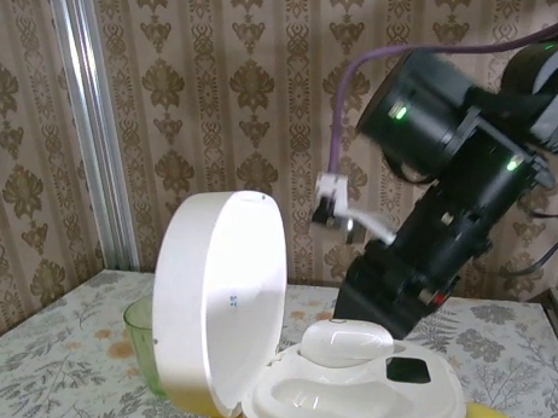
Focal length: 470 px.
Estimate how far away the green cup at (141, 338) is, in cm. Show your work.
Real span ≈ 9.0 cm
Edge pixels: (136, 301), (148, 387)
Apparent span = √((148 - 136)² + (387 - 301)²) = 87 px
Depth = focal length · real span / apparent span = 470 · 9.0 / 87 = 48.6 cm
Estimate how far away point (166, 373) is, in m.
0.070
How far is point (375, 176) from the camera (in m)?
0.715
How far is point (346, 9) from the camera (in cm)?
63.5
